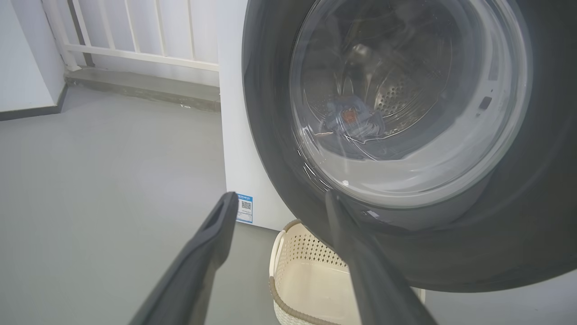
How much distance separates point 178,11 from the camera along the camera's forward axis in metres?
1.012

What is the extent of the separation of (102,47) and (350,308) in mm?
1706

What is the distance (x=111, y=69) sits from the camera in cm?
131.9

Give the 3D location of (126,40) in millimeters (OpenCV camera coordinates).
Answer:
(-876, -629, 1154)

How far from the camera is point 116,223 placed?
0.593m

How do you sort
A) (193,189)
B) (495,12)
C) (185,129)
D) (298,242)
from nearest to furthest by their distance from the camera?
(495,12)
(298,242)
(193,189)
(185,129)

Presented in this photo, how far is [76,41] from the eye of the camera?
3.889 feet

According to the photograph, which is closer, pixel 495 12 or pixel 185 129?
pixel 495 12

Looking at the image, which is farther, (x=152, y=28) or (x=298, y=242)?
(x=152, y=28)

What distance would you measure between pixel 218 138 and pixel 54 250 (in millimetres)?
630

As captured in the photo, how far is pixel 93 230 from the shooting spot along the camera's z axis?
0.564m

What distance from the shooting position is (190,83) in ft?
4.158

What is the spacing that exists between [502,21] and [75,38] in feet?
5.930

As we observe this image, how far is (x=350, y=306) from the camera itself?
1.639 ft

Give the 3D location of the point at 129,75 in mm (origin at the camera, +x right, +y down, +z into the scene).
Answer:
(-956, -490, 1293)

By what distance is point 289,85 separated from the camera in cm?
40.7

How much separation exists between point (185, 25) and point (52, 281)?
1.084 m

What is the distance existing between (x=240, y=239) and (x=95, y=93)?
1306 mm

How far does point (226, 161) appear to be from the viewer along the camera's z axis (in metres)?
0.524

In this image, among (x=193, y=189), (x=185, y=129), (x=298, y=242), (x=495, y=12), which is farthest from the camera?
(x=185, y=129)

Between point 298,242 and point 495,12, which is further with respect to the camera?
point 298,242

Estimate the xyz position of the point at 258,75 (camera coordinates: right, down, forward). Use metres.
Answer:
(-0.052, -0.141, 0.383)

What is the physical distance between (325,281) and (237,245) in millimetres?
246
